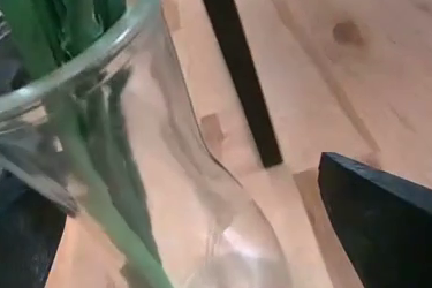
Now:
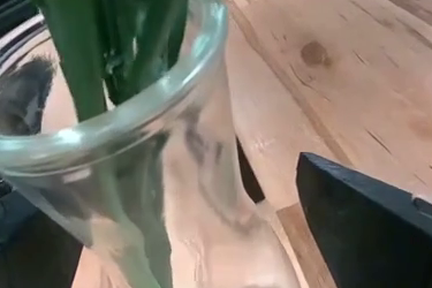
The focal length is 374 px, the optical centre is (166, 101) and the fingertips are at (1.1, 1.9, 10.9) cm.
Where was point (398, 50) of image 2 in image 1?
out of view
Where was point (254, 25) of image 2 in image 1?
[288, 2]
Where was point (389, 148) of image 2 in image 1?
[413, 126]
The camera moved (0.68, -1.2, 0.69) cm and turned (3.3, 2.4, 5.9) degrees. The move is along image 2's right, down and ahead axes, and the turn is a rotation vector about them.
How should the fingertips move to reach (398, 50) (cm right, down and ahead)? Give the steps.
In image 1: out of view, so can't triangulate
Estimated depth ~ 22.7 cm
Right of the camera = (x - centre x) * depth / focal length = (398 - 166) * 22.7 / 374 = 14.1 cm
Down from the camera = (y - centre y) * depth / focal length = (50 - 101) * 22.7 / 374 = -3.1 cm
From the fingertips = (right, down, depth) - fingertips = (14.1, -3.1, 22.7) - (1.1, 1.9, 10.9) = (13.0, -5.0, 11.8) cm
Between the fingers? no
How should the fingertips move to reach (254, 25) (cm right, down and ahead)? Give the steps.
In image 1: (288, 2)
Lens distortion: small, but there's too little parallax to triangulate reliably
Estimated depth ~ 32.2 cm
Right of the camera = (x - centre x) * depth / focal length = (254 - 166) * 32.2 / 374 = 7.6 cm
Down from the camera = (y - centre y) * depth / focal length = (25 - 101) * 32.2 / 374 = -6.5 cm
From the fingertips = (right, down, depth) - fingertips = (7.6, -6.5, 32.2) - (1.1, 1.9, 10.9) = (6.5, -8.4, 21.3) cm
Between the fingers? no
